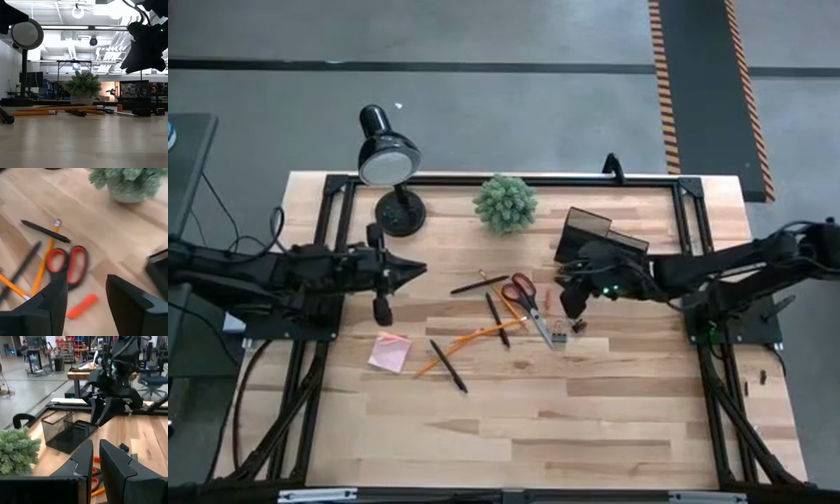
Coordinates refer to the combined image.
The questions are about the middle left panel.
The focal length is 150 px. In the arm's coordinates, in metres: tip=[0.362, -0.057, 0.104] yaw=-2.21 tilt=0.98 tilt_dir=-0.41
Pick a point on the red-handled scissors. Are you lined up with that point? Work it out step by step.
Red-handled scissors: pixel (67, 263)
Going straight down, the gripper lands at: (109, 310)
Gap right in the image ≈ -0.059 m
Gap up in the image ≈ 0.077 m
Image right, in the arm's axes = (cos(yaw), sin(yaw)) = (cos(-2.21), sin(-2.21)) = (-0.597, -0.803)
Image up, in the arm's axes = (-sin(yaw), cos(yaw)) = (0.803, -0.597)
Move = gap right × image right + gap up × image up = -0.059 × (-0.597, -0.803) + 0.077 × (0.803, -0.597) = (0.097, 0.001) m
Goal = tip + move = (0.362, -0.057) + (0.097, 0.001) = (0.459, -0.056) m
Distance to move = √(0.097² + 0.001²) = 0.097 m
Lined up (within 0.02 m)? 0.097 ≥ 0.02, so no
